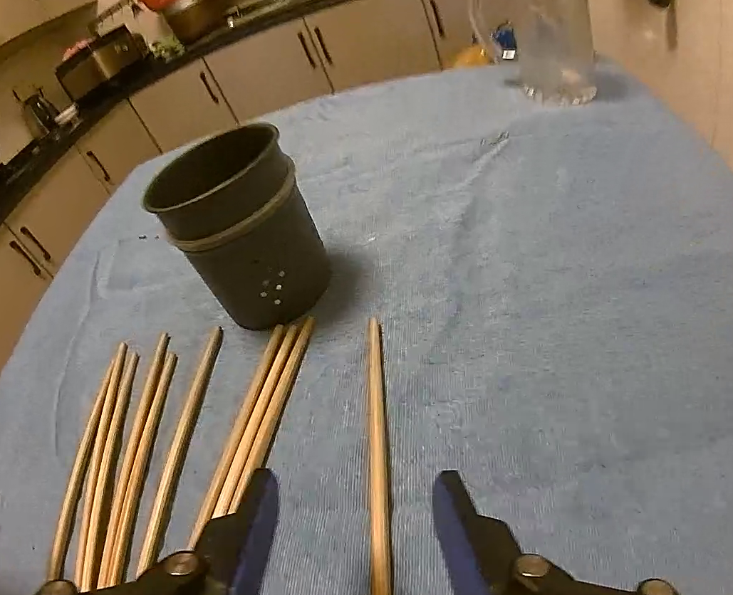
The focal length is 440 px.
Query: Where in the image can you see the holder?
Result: (247, 238)
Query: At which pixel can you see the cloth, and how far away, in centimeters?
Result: (575, 302), 20.9 cm
